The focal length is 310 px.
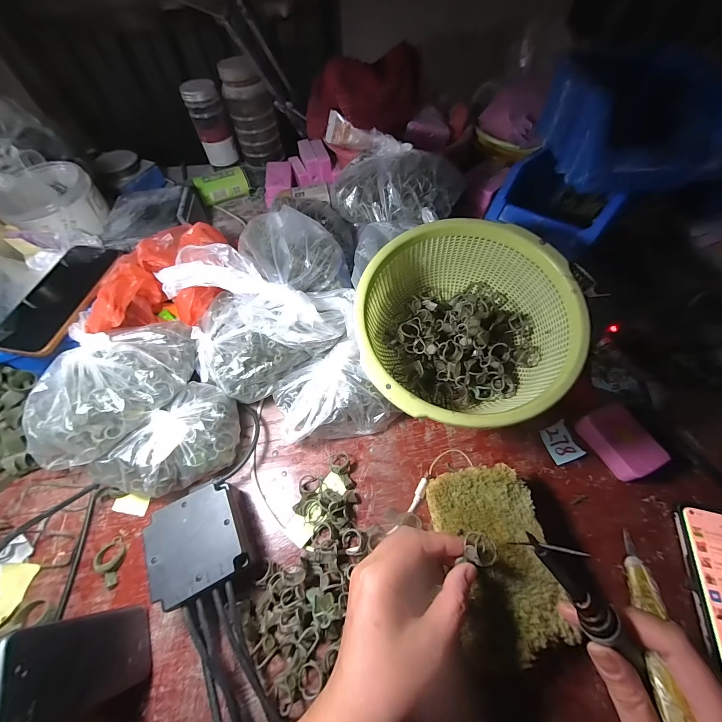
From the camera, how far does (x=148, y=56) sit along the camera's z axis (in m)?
0.911

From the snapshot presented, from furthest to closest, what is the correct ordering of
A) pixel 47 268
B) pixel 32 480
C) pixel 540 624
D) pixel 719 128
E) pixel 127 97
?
pixel 127 97
pixel 47 268
pixel 32 480
pixel 719 128
pixel 540 624

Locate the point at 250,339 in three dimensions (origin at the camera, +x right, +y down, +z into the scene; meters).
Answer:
(-0.119, -0.023, 0.336)

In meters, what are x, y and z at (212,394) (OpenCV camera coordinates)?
(-0.161, 0.036, 0.337)

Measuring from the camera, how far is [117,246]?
1.398 ft

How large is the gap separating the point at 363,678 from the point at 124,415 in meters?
0.283

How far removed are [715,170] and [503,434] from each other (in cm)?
30.3

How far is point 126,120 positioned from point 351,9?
780mm

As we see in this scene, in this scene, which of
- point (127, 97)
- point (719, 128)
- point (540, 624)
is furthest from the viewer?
point (127, 97)

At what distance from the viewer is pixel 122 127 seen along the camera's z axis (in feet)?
3.379

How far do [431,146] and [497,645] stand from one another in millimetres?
622

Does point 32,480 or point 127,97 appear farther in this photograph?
point 127,97

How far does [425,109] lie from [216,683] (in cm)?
72.5

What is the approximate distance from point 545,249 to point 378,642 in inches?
13.07

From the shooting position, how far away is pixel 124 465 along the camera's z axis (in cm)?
29.4

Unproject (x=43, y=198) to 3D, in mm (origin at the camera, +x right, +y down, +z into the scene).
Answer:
(-469, -239, 460)

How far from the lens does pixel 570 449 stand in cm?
34.3

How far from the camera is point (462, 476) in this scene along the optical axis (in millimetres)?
295

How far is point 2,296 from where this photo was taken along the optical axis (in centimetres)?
37.1

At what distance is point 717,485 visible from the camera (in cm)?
32.4

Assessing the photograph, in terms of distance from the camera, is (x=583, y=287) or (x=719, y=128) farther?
(x=583, y=287)

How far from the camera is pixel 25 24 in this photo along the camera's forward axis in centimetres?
82.1
